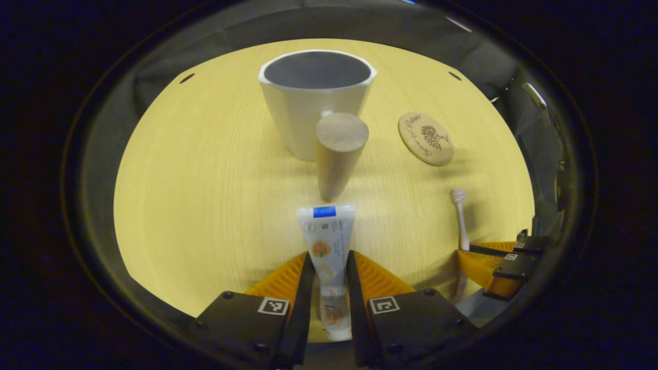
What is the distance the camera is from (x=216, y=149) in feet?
0.577

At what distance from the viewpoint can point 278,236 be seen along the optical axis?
160mm

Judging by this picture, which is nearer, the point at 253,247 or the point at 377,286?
the point at 377,286

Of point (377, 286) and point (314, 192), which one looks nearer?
point (377, 286)

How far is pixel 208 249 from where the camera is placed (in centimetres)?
15.2

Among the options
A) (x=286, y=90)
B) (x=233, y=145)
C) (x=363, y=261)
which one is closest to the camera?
(x=286, y=90)

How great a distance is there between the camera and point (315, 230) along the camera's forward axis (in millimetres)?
152

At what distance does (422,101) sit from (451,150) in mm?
116

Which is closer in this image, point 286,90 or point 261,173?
point 286,90

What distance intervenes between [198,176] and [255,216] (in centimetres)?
11.1

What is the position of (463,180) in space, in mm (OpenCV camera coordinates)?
(199, -17, 181)

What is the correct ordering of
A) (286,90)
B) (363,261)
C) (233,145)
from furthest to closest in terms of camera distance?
(233,145), (363,261), (286,90)

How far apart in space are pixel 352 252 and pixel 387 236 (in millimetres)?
45

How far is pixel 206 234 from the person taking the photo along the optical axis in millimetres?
155

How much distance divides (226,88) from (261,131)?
165mm

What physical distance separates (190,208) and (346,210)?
0.664 ft

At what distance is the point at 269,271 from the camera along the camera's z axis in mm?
151

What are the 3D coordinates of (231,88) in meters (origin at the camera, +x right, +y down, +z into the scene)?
(-0.173, -0.205, 0.199)

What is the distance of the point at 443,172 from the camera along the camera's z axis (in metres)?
0.179

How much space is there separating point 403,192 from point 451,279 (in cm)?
17.3

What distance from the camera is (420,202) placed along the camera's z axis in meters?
0.169

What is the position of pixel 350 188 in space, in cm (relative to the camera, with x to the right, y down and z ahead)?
(2.4, -0.2, 17.1)

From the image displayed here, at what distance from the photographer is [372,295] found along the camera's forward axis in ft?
0.256
